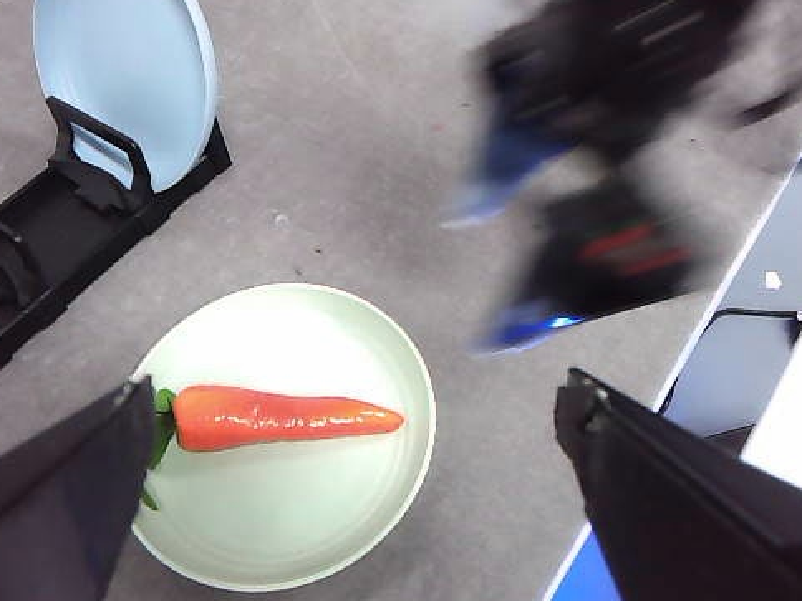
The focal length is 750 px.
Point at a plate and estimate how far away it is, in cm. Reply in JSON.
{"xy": [277, 515], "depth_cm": 44.6}
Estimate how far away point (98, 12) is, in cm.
59.3
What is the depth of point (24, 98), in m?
0.726
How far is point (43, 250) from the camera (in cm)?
59.4
